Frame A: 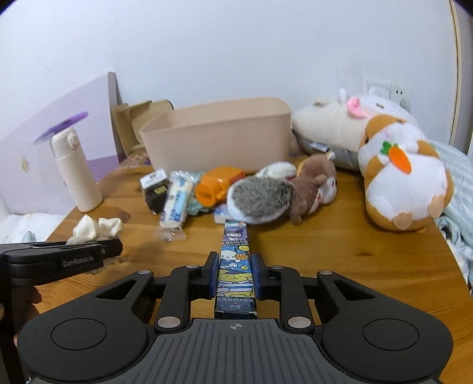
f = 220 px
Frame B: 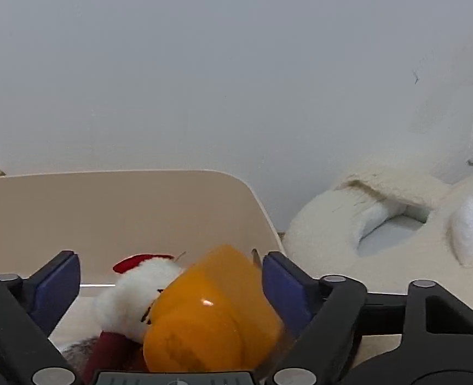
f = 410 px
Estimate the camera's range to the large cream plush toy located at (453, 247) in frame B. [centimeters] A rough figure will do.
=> 23
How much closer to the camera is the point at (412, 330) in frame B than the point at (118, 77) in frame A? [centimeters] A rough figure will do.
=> 51
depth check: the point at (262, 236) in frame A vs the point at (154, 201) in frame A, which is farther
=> point at (154, 201) in frame A
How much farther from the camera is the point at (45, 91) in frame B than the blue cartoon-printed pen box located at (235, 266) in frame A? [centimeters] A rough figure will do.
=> 26
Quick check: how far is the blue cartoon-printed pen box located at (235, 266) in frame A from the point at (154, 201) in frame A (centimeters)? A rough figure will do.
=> 28
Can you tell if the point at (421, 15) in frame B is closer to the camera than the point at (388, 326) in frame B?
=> No.
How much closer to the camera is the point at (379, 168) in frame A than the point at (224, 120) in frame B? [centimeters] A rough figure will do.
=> 16
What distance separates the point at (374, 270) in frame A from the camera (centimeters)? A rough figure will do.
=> 22
